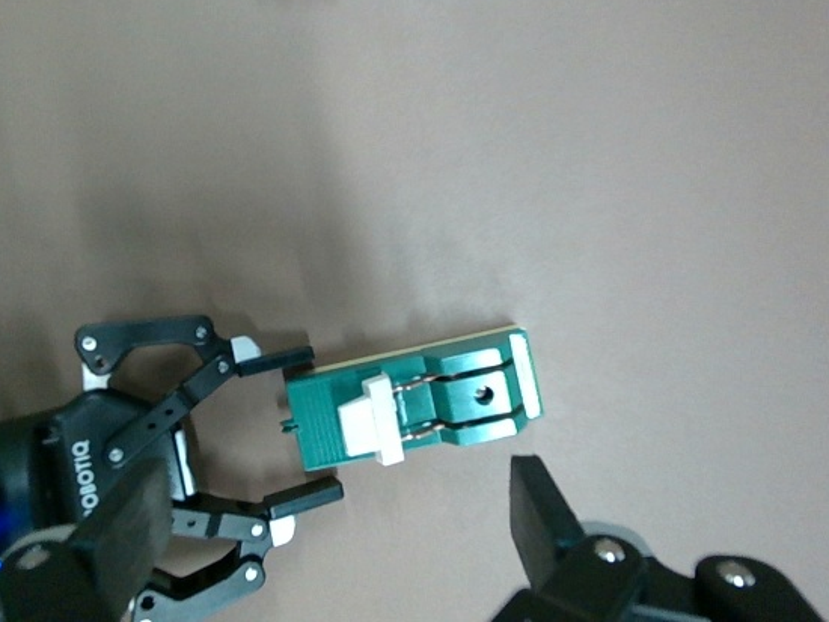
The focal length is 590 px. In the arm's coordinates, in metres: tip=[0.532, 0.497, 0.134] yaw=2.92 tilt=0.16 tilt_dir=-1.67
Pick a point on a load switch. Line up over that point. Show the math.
Load switch: pixel (410, 410)
Going straight down, the gripper lands at: (355, 403)
Error right in the picture ≈ 0.025 m
Error up in the picture ≈ -0.007 m
Picture right, in the arm's axes = (cos(yaw), sin(yaw)) = (cos(2.92), sin(2.92)) = (-0.976, 0.220)
Picture up, in the arm's axes = (-sin(yaw), cos(yaw)) = (-0.220, -0.976)
Move = error right × picture right + error up × picture up = 0.025 × (-0.976, 0.220) + (-0.007) × (-0.220, -0.976) = (-0.023, 0.012) m
Target = tip + move = (0.532, 0.497) + (-0.023, 0.012) = (0.509, 0.509) m
Distance to move = √((-0.023)² + 0.012²) = 0.026 m
Lined up before moving (within 0.02 m)? 0.026 ≥ 0.02, so no
